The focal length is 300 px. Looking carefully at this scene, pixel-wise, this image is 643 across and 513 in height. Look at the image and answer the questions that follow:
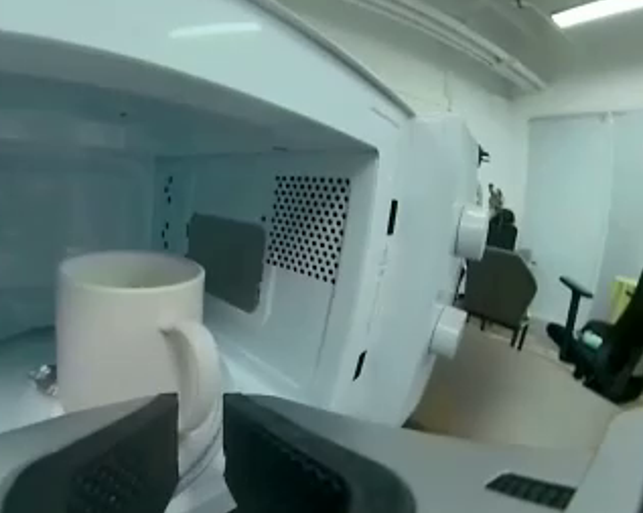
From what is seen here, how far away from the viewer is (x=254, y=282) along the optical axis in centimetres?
23.5

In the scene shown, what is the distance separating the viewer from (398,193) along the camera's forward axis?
20.9 centimetres

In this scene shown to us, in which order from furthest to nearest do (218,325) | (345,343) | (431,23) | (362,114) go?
(431,23) > (218,325) > (345,343) > (362,114)

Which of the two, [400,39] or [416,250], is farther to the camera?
[400,39]

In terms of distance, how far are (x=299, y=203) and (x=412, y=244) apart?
8.1cm

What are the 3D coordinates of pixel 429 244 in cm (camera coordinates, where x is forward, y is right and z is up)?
(22.0, 7.3, 0.8)

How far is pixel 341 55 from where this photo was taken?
0.125 metres

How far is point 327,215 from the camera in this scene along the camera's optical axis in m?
0.200

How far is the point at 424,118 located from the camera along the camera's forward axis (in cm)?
20.1

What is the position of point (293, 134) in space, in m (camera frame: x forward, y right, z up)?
(0.158, -0.012, 0.064)

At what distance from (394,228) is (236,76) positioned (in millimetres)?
148

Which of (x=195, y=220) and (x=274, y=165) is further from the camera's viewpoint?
(x=195, y=220)

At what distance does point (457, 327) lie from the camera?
0.255 m

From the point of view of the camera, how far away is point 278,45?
0.337ft

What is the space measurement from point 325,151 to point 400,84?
3358 mm

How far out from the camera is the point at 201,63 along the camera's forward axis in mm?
83

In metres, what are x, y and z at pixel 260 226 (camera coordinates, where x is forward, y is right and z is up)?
(0.229, -0.045, 0.023)

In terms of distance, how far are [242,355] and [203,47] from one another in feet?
0.718

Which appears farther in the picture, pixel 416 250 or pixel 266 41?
pixel 416 250

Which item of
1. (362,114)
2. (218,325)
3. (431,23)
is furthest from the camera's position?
(431,23)

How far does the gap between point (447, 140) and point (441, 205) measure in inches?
1.66

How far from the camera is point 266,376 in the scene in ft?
0.739

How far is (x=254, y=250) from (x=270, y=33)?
16.0cm
